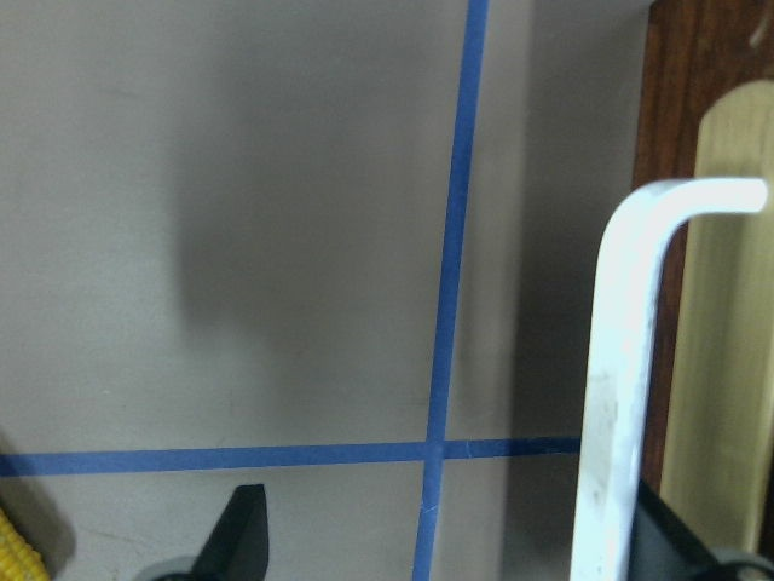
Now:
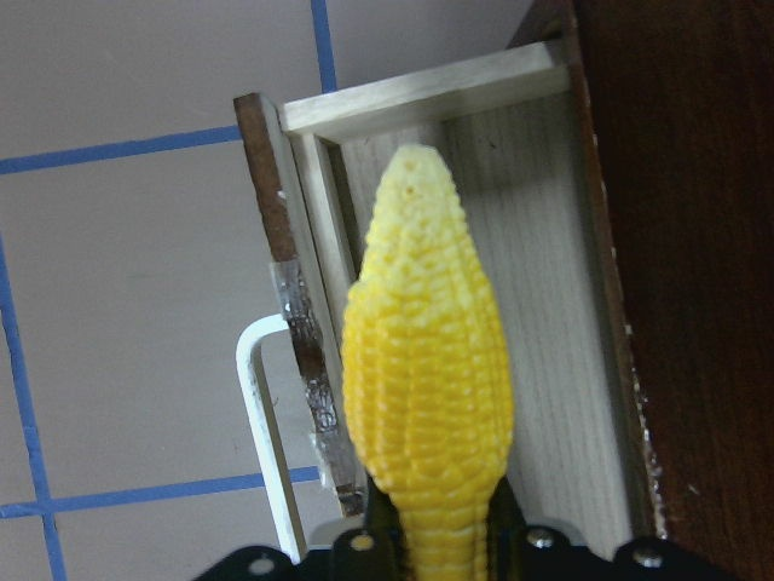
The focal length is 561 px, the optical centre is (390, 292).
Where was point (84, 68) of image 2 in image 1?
out of view
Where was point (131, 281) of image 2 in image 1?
[103, 100]
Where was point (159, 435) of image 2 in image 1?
[100, 368]
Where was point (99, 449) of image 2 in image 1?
out of view
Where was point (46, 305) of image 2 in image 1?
out of view
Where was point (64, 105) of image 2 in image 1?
out of view
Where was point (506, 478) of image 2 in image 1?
on the gripper
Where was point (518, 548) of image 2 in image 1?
on the gripper
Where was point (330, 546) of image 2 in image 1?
on the gripper
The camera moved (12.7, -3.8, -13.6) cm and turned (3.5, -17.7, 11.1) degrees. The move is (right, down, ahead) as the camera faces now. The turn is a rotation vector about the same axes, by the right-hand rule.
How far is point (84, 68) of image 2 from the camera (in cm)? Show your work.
In image 1: out of view, so can't triangulate
Estimated depth ≈ 37.5 cm
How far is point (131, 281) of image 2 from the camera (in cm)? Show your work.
In image 1: (103, 100)
Lens distortion: small
Corrected for the turn = (103, 100) rotated by (-3.5, 17.7, -11.1) degrees = (275, 191)
Disparity in x = 275 - 131 = 144 px
Pixels from centre = 275 - 390 = -115 px
Depth = (focal length · move right - pixels from centre · move ahead) / disparity = (561 · 12.7 - (-115) · (-13.6)) / 144 = (7124.7 - 1564) / 144 = 5560.7 / 144 = 38.6 cm
